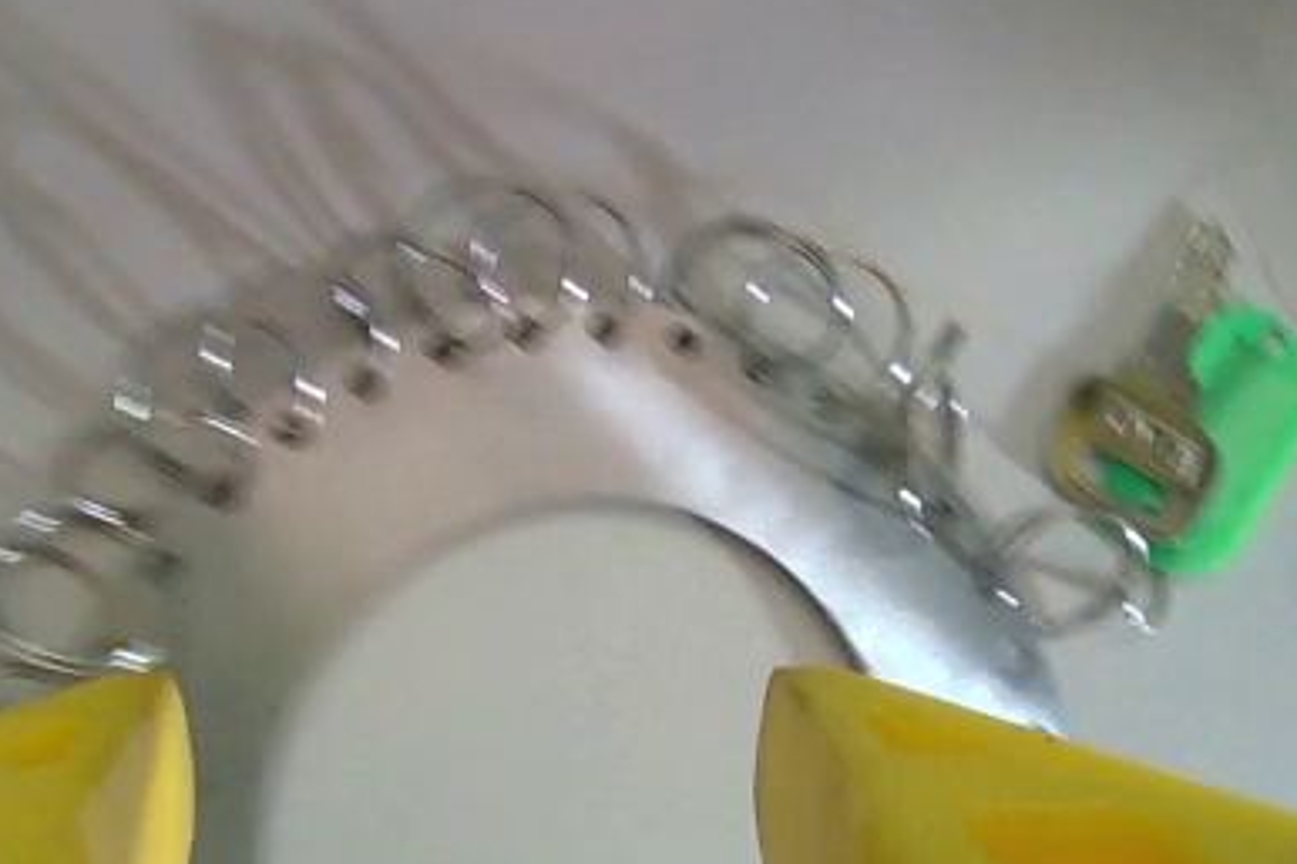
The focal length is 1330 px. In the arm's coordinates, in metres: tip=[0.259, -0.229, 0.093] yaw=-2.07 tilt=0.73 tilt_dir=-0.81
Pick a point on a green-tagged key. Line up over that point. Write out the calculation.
Green-tagged key: at (1261, 374)
Going straight down, the gripper lands at: (315, 668)
Offset right in the image: about 0.147 m
Offset up in the image: about 0.039 m
Image right, in the arm's axes = (cos(yaw), sin(yaw)) = (cos(-2.07), sin(-2.07)) = (-0.479, -0.878)
Image up, in the arm's axes = (-sin(yaw), cos(yaw)) = (0.878, -0.479)
Move = offset right * image right + offset up * image up = 0.147 * (-0.479, -0.878) + 0.039 * (0.878, -0.479) = (-0.036, -0.148) m
Goal = tip + move = (0.259, -0.229) + (-0.036, -0.148) = (0.223, -0.377) m
Length of the move = sqrt((-0.036)^2 + (-0.148)^2) = 0.152 m
Already lined up (within 0.02 m)? 0.152 >= 0.02, so no
